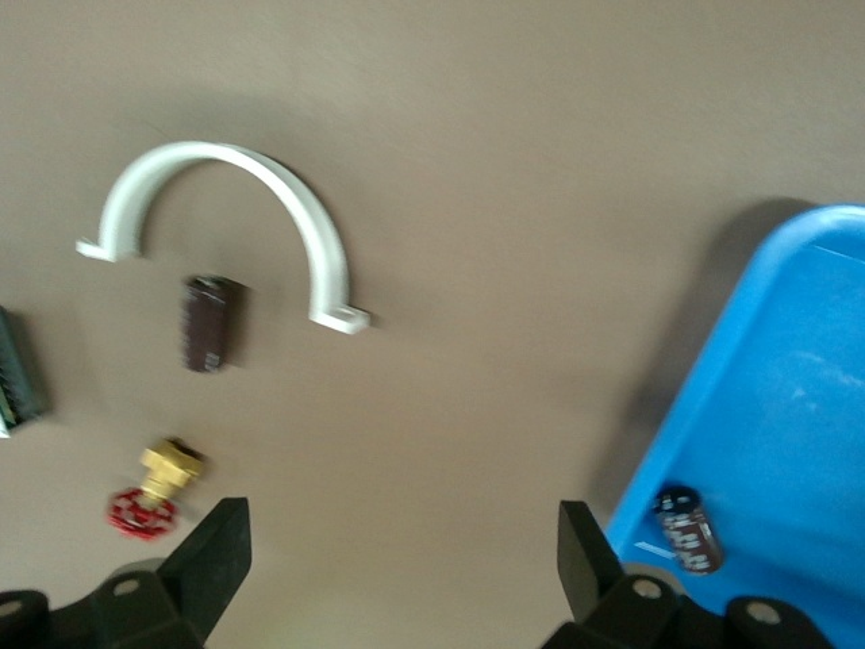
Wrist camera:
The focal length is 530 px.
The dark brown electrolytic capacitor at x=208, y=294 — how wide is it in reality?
2.7 cm
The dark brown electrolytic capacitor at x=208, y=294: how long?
6.5 cm
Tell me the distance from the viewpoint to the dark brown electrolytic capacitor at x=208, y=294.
34.0 cm
